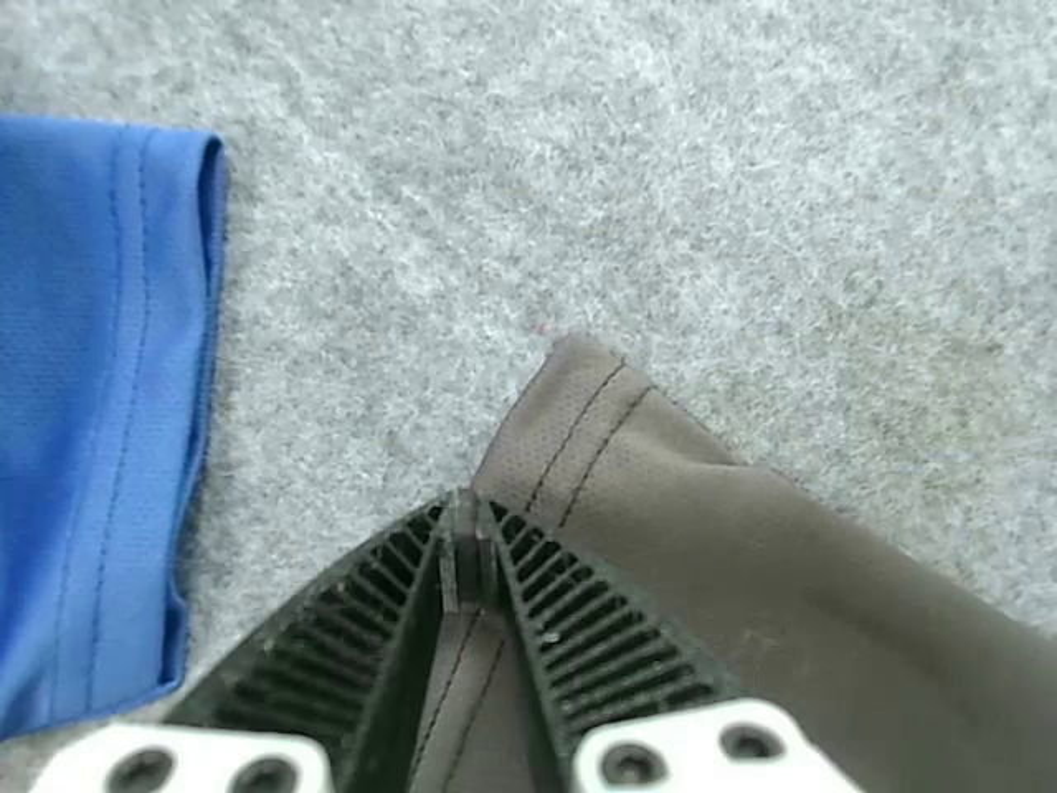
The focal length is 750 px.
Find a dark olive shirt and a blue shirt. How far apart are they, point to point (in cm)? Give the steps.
Dark olive shirt: pixel (744, 579), depth ≈ 14.0 cm
Blue shirt: pixel (83, 380), depth ≈ 13.3 cm
Gap across the image ≈ 12.4 cm
Depth gap = 14.0 − 13.3 = 0.7 cm
Straight-line distance = √(gap across the image² + depth gap²) = √(12.4² + 0.7²) = 12.4 cm
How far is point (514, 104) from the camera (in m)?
0.147
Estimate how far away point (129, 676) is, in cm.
13.0
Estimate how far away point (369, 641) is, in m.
0.092
